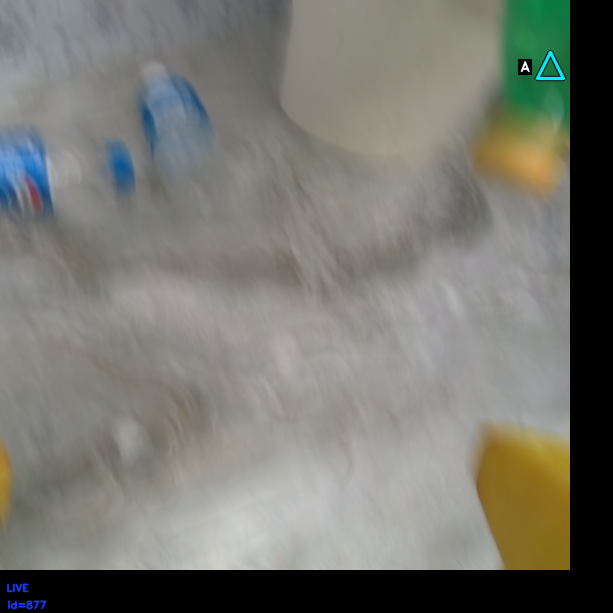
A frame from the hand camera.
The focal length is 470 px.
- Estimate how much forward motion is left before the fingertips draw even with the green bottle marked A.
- Around 3.9 in to go.
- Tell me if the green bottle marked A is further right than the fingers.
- Yes.
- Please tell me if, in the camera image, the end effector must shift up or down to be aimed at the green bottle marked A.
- It has to go up to point at the green bottle marked A.
